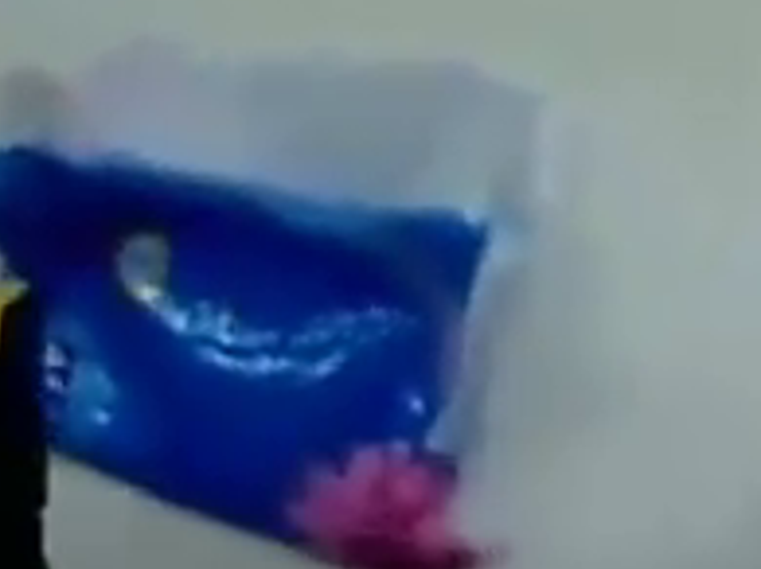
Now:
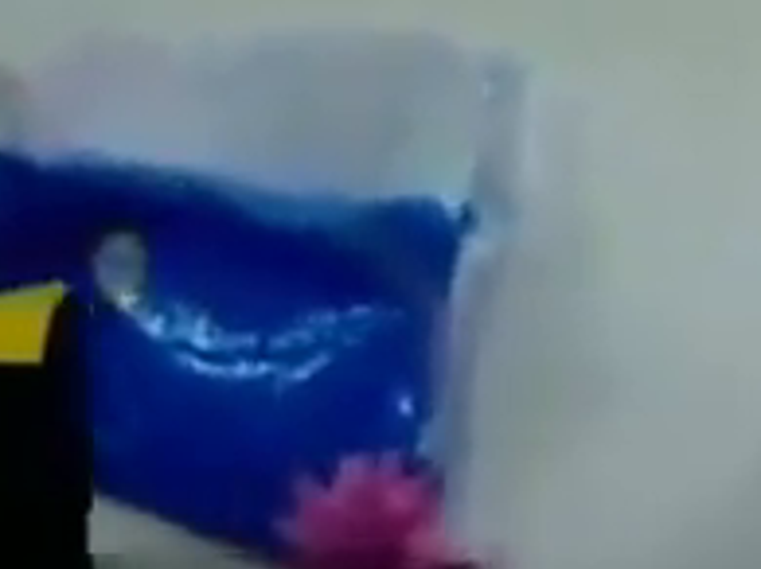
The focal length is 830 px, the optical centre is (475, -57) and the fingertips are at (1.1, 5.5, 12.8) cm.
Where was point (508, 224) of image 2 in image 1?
[524, 236]
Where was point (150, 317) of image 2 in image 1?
[174, 313]
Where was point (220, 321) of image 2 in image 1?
[242, 319]
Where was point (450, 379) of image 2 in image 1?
[463, 381]
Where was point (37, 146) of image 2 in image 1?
[68, 145]
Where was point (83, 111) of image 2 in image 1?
[114, 113]
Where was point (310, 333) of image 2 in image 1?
[329, 332]
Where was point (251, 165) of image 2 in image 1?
[279, 173]
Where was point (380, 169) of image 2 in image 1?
[403, 182]
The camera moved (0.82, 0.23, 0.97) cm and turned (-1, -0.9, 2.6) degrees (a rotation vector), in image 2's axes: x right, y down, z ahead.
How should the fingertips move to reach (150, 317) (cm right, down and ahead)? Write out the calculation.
Same point in image 1: (174, 313)
Lens distortion: too large to triangulate
Depth ≈ 14.6 cm
Right of the camera ≈ -6.6 cm
Down from the camera ≈ 7.6 cm
Offset = (right, down, depth) - fingertips = (-6.6, 7.6, 14.6) - (1.1, 5.5, 12.8) = (-7.7, 2.1, 1.8) cm
Between the fingers? no
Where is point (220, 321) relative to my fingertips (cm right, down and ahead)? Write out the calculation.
Same point in image 1: (242, 319)
Lens distortion: too large to triangulate
Depth ≈ 14.1 cm
Right of the camera ≈ -4.9 cm
Down from the camera ≈ 7.2 cm
Offset = (right, down, depth) - fingertips = (-4.9, 7.2, 14.1) - (1.1, 5.5, 12.8) = (-6.0, 1.7, 1.3) cm
Between the fingers? no
